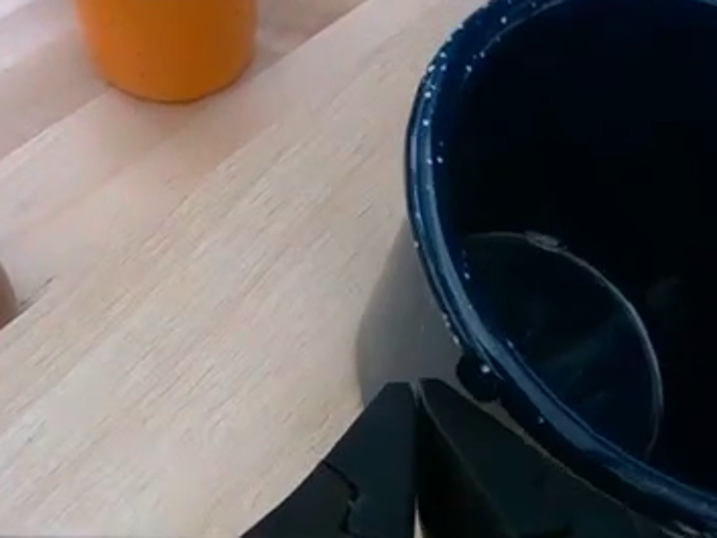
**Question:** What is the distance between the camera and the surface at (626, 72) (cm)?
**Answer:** Approximately 14.3 cm

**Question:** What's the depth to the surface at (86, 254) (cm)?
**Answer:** Approximately 33.6 cm

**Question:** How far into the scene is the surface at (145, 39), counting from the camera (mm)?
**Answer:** Approximately 327 mm

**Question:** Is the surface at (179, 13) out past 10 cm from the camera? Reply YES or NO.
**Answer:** YES

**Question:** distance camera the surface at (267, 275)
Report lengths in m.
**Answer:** Approximately 0.186 m

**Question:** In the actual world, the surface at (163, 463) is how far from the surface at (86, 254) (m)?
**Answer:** Approximately 0.207 m

